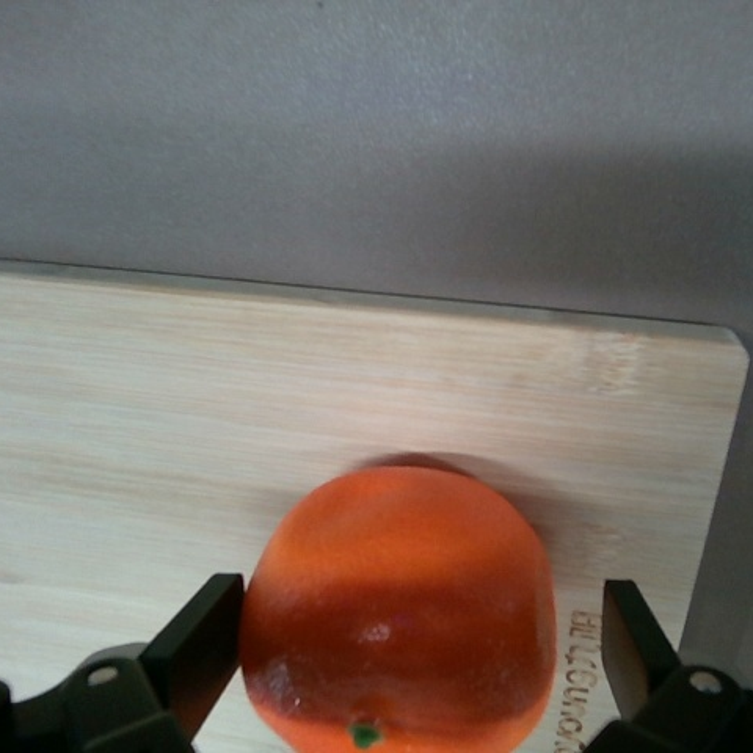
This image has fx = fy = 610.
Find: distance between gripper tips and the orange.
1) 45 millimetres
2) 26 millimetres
1
